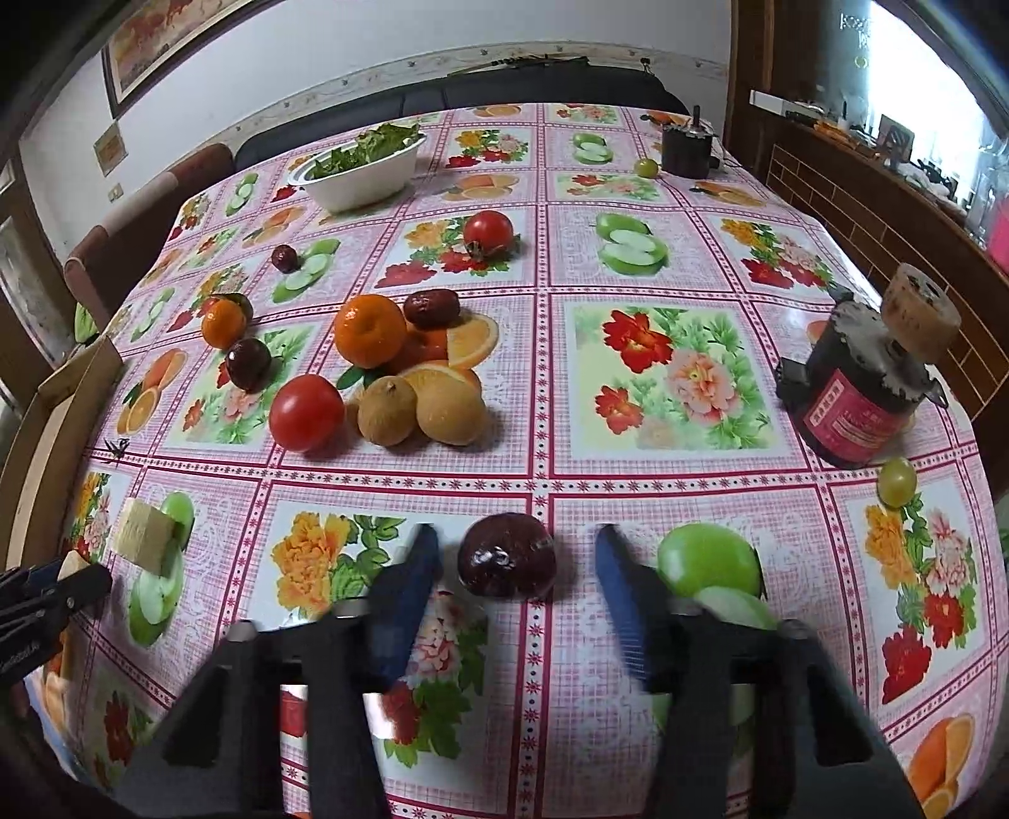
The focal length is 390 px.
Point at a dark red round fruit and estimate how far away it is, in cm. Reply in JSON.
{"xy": [506, 552], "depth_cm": 10.7}
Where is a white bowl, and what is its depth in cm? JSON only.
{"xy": [369, 183], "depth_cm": 28.8}
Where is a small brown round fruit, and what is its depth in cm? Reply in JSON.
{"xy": [386, 407], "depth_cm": 14.3}
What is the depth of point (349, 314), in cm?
16.2
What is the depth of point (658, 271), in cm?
21.6
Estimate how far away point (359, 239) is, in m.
0.274
